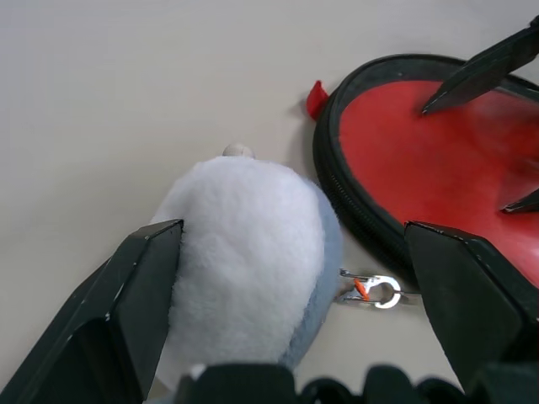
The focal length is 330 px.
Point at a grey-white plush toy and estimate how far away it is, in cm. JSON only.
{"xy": [253, 252], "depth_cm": 8.7}
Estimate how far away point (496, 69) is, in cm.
19.5
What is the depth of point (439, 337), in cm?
8.2
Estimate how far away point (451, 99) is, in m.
0.210
